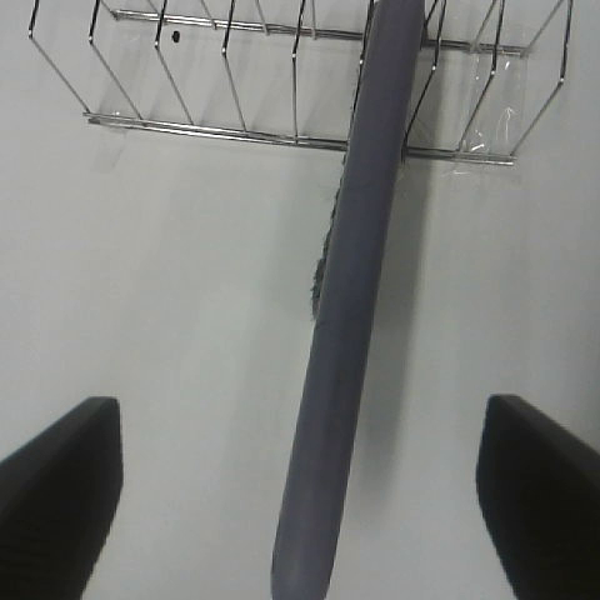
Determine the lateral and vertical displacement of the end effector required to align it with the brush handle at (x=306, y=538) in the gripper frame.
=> 0.5cm to the right / 13.3cm down
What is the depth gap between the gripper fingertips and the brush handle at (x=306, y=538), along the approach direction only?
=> Roughly 11.6cm
